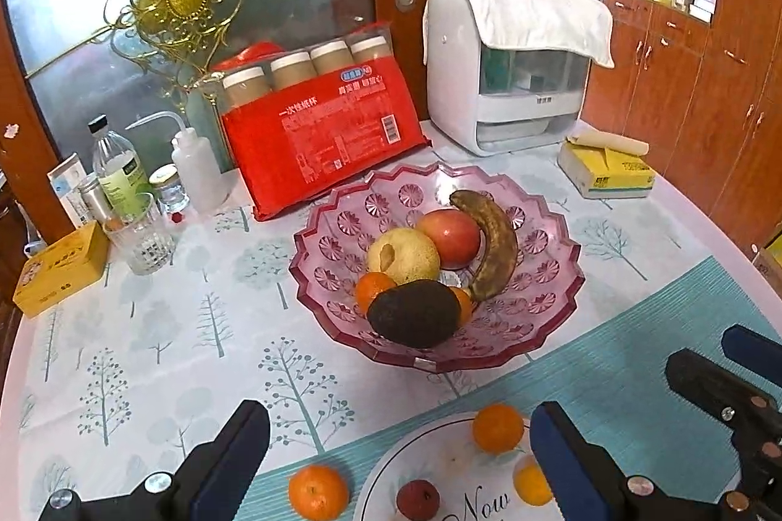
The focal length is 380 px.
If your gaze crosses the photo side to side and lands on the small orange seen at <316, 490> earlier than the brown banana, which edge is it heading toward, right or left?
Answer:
Right.
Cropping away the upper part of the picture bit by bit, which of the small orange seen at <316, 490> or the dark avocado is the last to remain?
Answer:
The small orange.
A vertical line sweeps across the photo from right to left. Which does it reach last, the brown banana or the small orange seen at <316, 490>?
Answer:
The small orange.
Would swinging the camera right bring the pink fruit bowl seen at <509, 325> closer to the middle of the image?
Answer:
Yes.
